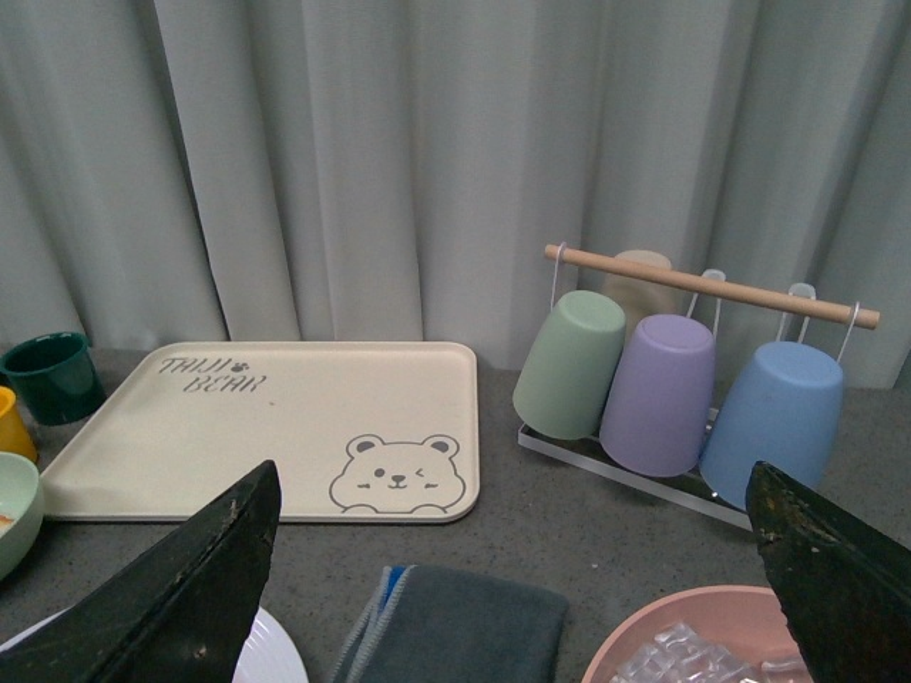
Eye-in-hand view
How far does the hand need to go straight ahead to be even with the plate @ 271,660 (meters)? ~0.121m
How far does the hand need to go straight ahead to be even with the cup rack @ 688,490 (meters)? ~0.273m
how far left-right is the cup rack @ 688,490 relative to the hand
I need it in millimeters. right 184mm
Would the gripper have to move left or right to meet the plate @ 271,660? left
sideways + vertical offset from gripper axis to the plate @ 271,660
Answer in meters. left 0.119m and down 0.260m
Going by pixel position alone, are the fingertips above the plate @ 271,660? yes
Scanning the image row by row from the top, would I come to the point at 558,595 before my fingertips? no
